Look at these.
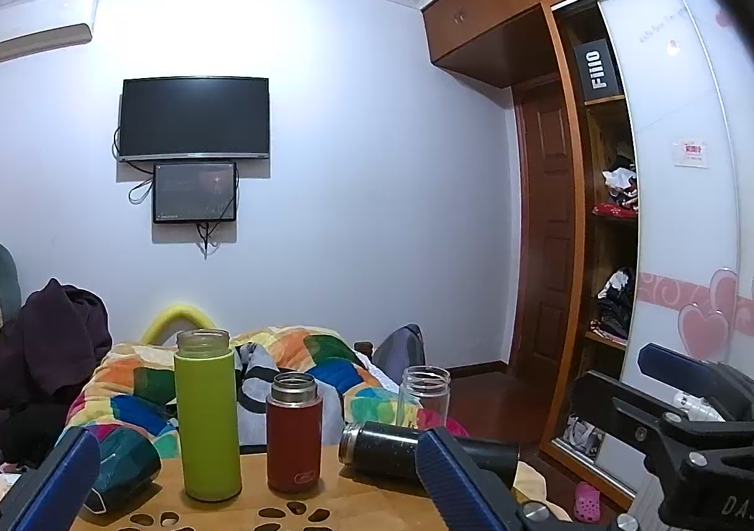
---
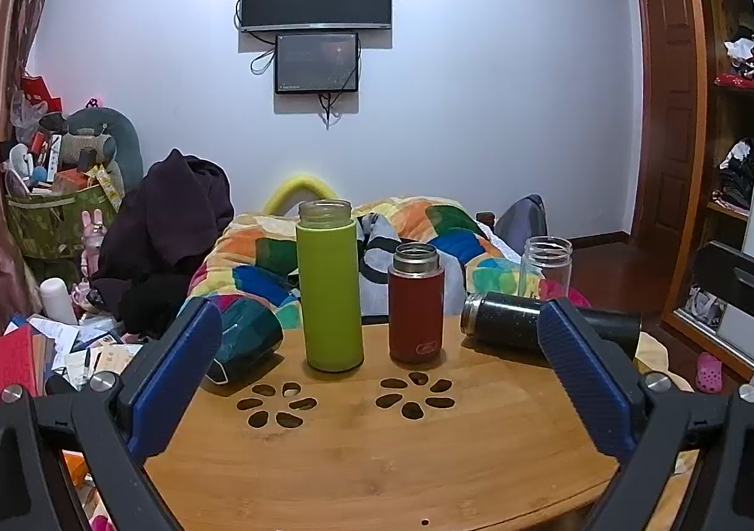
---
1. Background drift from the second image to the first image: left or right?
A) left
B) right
A)
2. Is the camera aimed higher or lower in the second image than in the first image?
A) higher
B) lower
B)
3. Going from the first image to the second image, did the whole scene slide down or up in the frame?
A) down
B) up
B)
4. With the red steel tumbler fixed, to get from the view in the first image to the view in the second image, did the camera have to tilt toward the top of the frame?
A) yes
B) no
B)
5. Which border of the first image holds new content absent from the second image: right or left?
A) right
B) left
A)
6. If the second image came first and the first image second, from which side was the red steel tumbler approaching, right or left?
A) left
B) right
B)
